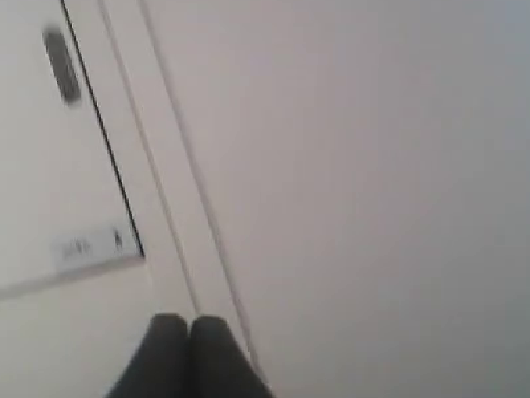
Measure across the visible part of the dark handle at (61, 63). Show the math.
Actual size ≈ 11.0 cm
Edges: (50, 27), (74, 103)
Apparent size = √((74 − 50)² + (103 − 27)²) = 80 px
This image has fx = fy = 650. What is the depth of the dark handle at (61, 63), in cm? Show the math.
Depth = focal length × actual size ÷ apparent size = 650 × 11.0 ÷ 80 = 89.4 cm
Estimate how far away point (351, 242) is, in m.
0.931
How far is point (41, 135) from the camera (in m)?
0.929
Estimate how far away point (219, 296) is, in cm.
93.2
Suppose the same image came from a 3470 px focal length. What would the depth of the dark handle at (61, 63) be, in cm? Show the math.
Depth = focal length × actual size ÷ apparent size = 3470 × 11.0 ÷ 80 = 477.1 cm
